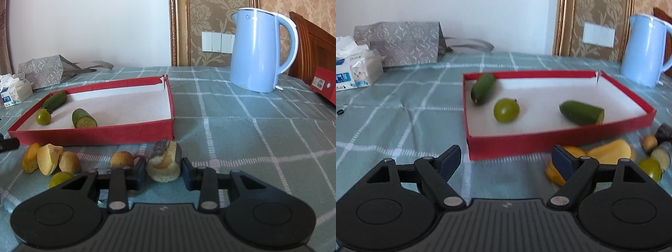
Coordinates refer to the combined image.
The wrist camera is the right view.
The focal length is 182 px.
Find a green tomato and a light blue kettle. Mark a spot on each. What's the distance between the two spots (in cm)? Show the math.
Green tomato: pixel (506, 111), depth ~ 23.6 cm
Light blue kettle: pixel (647, 54), depth ~ 43.9 cm
Gap in the image plane ~ 48.5 cm
Depth gap = 43.9 - 23.6 = 20.3 cm
Distance = sqrt(gap in the image plane**2 + depth gap**2) = sqrt(48.5**2 + 20.3**2) = 52.6 cm
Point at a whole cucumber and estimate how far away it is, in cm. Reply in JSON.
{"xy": [484, 88], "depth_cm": 29.0}
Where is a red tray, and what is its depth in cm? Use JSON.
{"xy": [557, 137], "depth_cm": 19.3}
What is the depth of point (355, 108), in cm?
25.5
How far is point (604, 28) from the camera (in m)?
0.680
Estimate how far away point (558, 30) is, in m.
0.668
